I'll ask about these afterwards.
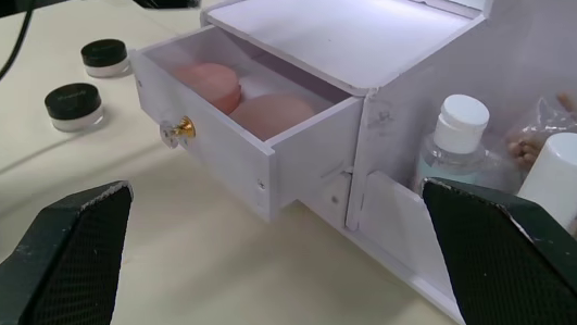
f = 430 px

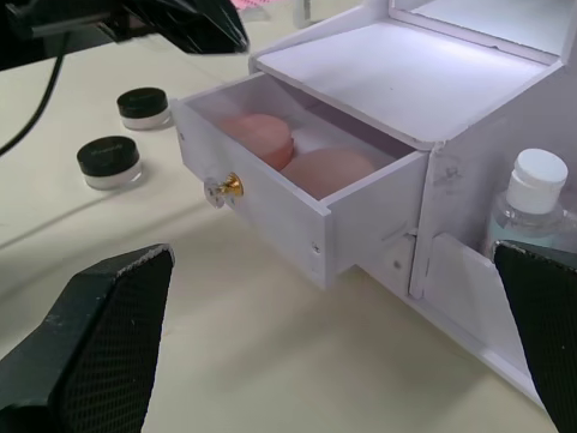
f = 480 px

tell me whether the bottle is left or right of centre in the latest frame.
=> Right
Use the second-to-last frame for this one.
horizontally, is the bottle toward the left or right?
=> Right
